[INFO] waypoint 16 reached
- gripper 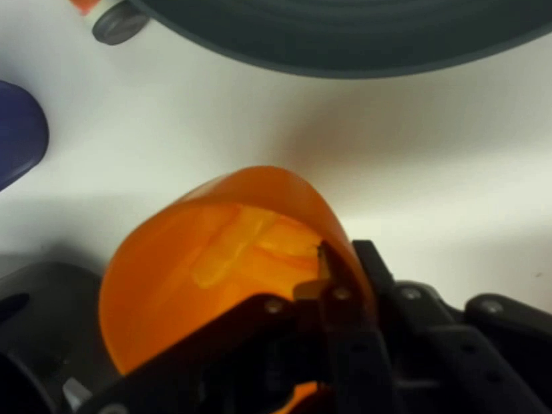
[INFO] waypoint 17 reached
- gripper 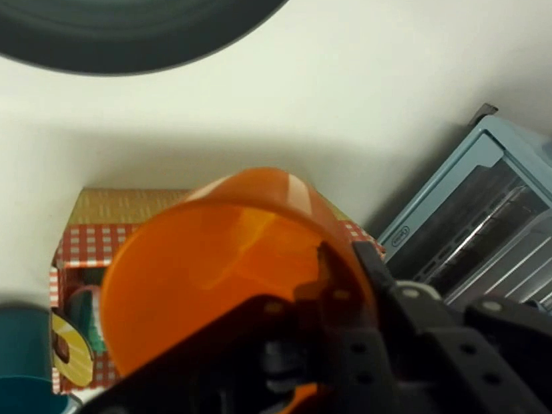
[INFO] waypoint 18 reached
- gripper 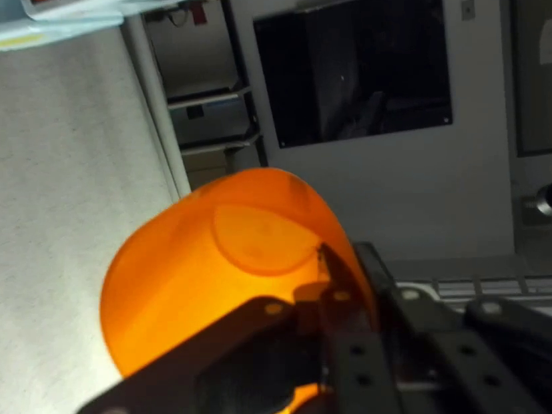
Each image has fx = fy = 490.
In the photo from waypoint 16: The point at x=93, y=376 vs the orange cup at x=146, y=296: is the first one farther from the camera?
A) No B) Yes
B
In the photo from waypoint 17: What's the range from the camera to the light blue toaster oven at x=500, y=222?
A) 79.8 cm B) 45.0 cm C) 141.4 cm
B
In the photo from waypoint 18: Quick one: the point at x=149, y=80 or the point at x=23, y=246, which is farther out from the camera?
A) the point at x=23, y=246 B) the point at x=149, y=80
B
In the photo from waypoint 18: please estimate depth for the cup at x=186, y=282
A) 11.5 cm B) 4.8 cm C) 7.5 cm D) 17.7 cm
D
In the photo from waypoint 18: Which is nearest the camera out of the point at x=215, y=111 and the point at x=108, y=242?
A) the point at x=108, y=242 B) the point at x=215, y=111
A
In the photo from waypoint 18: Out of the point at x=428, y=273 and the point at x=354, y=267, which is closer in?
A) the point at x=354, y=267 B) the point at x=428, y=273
A
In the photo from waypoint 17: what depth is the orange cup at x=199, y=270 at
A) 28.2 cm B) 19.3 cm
B
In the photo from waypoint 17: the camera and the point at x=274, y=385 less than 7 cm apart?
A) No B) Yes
A
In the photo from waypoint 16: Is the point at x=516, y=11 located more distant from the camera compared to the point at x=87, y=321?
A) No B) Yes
A
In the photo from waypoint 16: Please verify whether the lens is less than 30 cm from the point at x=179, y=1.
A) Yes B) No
A
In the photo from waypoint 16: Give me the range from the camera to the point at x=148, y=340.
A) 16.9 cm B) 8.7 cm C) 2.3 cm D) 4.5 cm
A
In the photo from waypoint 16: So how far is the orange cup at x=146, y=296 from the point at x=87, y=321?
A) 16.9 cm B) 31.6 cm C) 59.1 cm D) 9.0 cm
D
